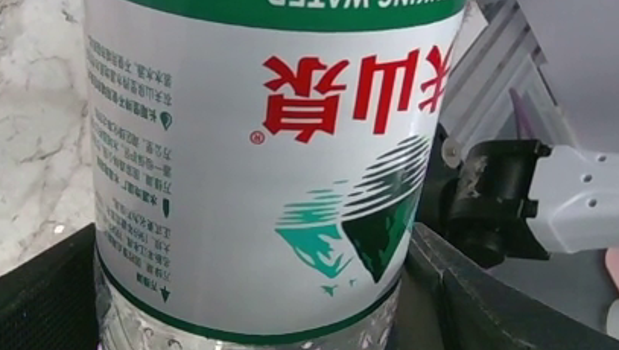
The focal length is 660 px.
the spot at x=304, y=44 distance to camera:
8 cm
spatial distance the spot at x=304, y=44 to the spot at x=92, y=64:
4 cm
the spot at x=184, y=344 z distance from camera:
11 cm
sensor-to-spot at x=431, y=127 distance:
11 cm
the spot at x=79, y=32 to the spot at x=92, y=64 depth separation:
31 cm
